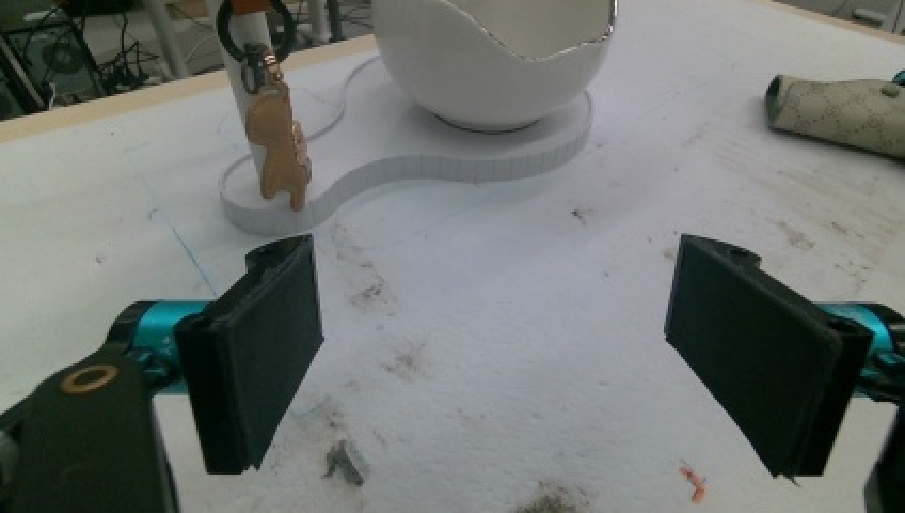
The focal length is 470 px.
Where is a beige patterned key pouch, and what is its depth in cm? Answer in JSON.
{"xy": [846, 112], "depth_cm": 30.3}
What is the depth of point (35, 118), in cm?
30.8
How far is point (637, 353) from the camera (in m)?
0.189
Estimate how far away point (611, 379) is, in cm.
18.0
